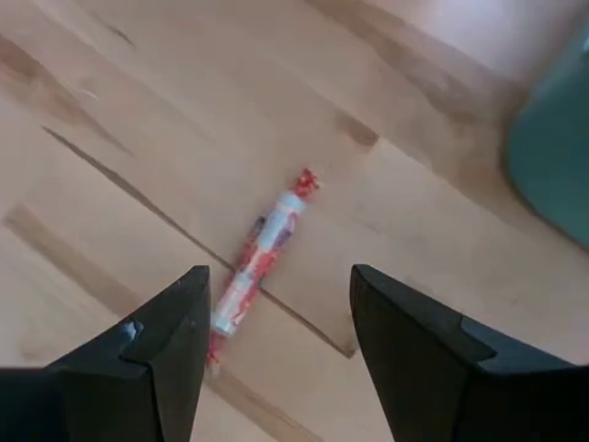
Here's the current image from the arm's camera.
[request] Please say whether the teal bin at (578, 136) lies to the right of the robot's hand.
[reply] Yep.
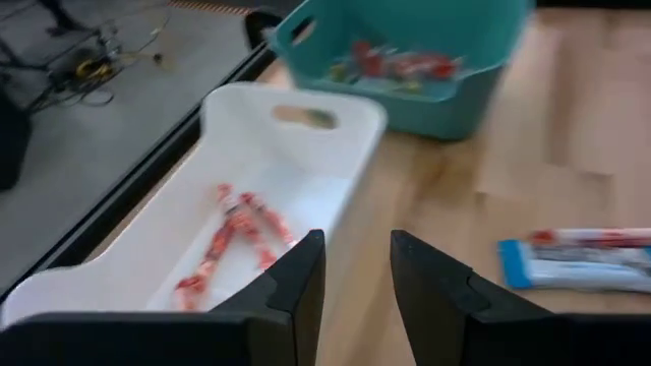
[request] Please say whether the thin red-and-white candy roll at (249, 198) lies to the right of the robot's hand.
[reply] Nope.
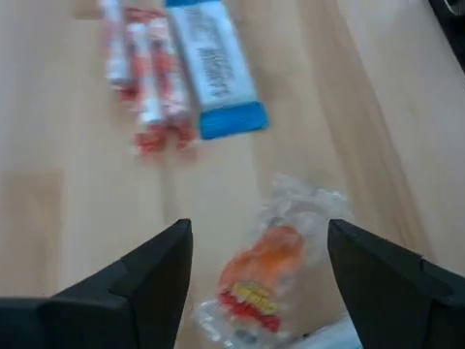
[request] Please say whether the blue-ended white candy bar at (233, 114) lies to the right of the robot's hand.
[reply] Nope.
